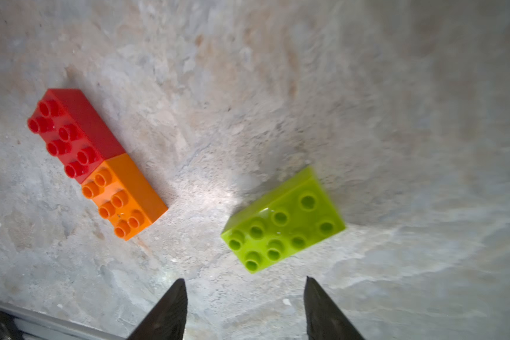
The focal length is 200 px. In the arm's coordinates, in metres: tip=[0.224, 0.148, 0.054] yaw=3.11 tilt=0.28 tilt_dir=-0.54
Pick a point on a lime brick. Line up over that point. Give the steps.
Lime brick: pixel (283, 220)
Going straight down, the gripper lands at: (252, 255)
Gap right in the picture: about 0.015 m
Gap up in the picture: about 0.024 m
Picture right, in the arm's axes = (cos(yaw), sin(yaw)) = (cos(3.11), sin(3.11)) = (-1.000, 0.032)
Picture up, in the arm's axes = (-sin(yaw), cos(yaw)) = (-0.032, -1.000)
Move = gap right * picture right + gap up * picture up = 0.015 * (-1.000, 0.032) + 0.024 * (-0.032, -1.000) = (-0.016, -0.024) m
Goal = tip + move = (0.224, 0.148) + (-0.016, -0.024) = (0.208, 0.124) m
Distance to move = sqrt((-0.016)^2 + (-0.024)^2) = 0.029 m
Lined up to begin with (within 0.02 m)? 0.029 >= 0.02, so no
